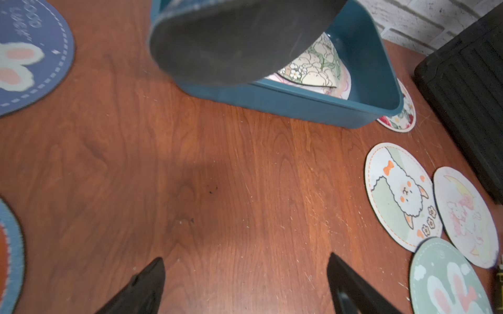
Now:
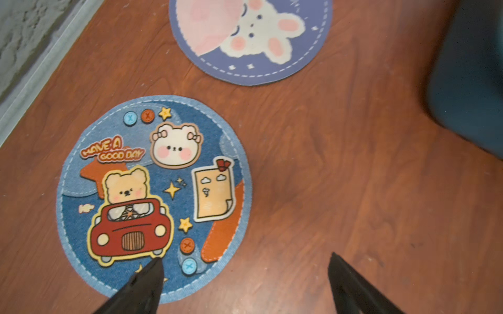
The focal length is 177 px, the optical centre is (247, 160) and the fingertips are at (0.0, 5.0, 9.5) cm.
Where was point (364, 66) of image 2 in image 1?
[123, 74]
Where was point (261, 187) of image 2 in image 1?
[36, 218]
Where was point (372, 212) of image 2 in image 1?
[170, 184]
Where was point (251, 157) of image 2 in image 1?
[10, 194]
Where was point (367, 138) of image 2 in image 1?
[145, 128]
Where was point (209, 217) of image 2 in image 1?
out of view
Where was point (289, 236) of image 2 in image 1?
[91, 248]
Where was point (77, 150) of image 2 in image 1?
out of view
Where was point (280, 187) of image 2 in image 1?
[63, 208]
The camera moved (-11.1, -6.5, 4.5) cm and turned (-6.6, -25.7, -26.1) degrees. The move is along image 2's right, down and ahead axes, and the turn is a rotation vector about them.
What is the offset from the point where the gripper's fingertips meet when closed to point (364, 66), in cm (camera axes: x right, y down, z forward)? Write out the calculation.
Same point in image 1: (123, 74)
Lens distortion: small
With the camera's turn undone = (123, 74) rotated by (6.6, 25.7, 26.1) degrees = (259, 35)
Shift in x = 259 - 364 = -105 px
Pixels from centre = 259 - 247 = 12 px
Depth = (focal length × move right - pixels from centre × move ahead) / shift = (177 × (-11.1) - 12 × 4.5) / (-105) = (-1964.7 - 54) / (-105) = -2018.7 / (-105) = 19.2 cm
Right of the camera ≈ 12.7 cm
Down from the camera ≈ -9.7 cm
From the fingertips = (right, down, depth) - fingertips = (12.7, -9.7, 19.2) - (0.0, 5.0, 9.5) = (12.7, -14.7, 9.7) cm
Between the fingers? no
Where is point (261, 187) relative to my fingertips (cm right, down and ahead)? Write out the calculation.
Same point in image 1: (36, 218)
Lens distortion: small
With the camera's turn undone = (36, 218) rotated by (6.6, 25.7, 26.1) degrees = (167, 129)
Shift in x = 167 - 261 = -94 px
Pixels from centre = 167 - 247 = -80 px
Depth = (focal length × move right - pixels from centre × move ahead) / shift = (177 × (-11.1) - (-80) × 4.5) / (-94) = (-1964.7 - (-360)) / (-94) = -1604.7 / (-94) = 17.1 cm
Right of the camera ≈ 1.3 cm
Down from the camera ≈ 2.4 cm
From the fingertips = (right, down, depth) - fingertips = (1.3, 2.4, 17.1) - (0.0, 5.0, 9.5) = (1.3, -2.6, 7.6) cm
Between the fingers? no
